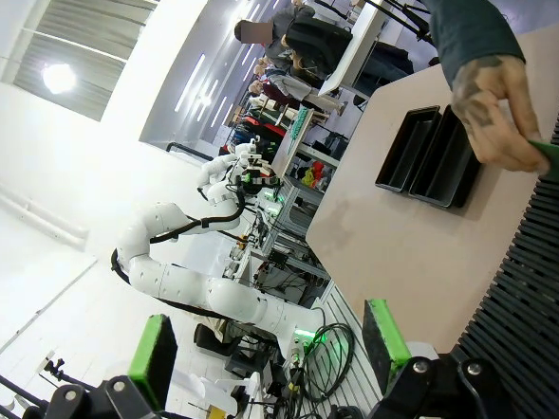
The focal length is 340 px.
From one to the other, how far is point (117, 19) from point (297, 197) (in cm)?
334.6

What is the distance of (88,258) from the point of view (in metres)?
3.765

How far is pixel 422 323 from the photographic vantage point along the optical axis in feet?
1.444

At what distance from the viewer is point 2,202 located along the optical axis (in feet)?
11.682

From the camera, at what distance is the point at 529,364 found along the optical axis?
0.754 feet

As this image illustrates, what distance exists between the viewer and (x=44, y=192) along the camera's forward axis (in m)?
3.710

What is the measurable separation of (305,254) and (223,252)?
0.696 m

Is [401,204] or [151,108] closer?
[401,204]

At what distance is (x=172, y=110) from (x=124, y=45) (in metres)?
1.181

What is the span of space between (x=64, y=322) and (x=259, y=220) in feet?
6.680

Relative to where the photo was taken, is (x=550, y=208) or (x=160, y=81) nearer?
(x=550, y=208)

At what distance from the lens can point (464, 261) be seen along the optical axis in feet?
1.361

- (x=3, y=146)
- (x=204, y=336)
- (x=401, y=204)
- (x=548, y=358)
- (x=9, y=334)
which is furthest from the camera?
(x=3, y=146)

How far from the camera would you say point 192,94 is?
5025 mm

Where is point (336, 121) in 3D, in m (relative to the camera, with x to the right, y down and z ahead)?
(0.909, -1.414, 5.356)

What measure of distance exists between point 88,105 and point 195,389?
389.5 cm

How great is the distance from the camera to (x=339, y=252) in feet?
2.798

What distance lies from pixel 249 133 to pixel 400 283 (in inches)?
151.18

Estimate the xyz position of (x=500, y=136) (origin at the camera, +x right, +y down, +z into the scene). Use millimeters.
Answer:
(185, -64, 242)

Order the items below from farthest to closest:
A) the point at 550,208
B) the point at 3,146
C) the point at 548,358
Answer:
the point at 3,146 > the point at 550,208 > the point at 548,358

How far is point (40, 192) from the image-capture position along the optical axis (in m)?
3.697

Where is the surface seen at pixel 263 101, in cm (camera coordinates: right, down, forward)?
(-19.0, -126.5, 390.3)

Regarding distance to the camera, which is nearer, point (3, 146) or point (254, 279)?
point (254, 279)
